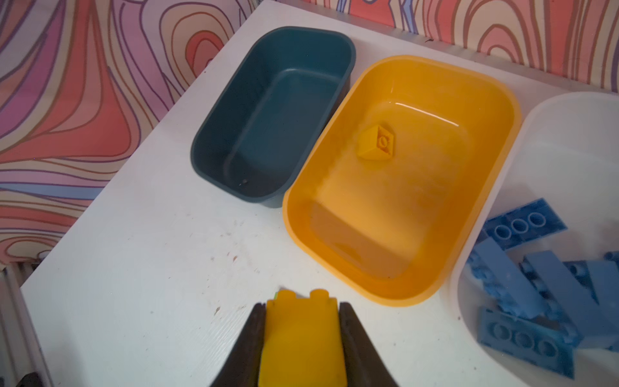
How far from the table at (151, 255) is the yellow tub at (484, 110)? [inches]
19in
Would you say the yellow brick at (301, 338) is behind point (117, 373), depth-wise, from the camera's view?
No
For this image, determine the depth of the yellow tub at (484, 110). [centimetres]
24cm or so.
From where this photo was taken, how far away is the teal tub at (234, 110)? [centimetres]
Estimated at 34cm.
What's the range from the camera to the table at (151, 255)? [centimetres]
The table at (151, 255) sits about 34cm away.
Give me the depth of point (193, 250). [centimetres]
The depth is 32cm.
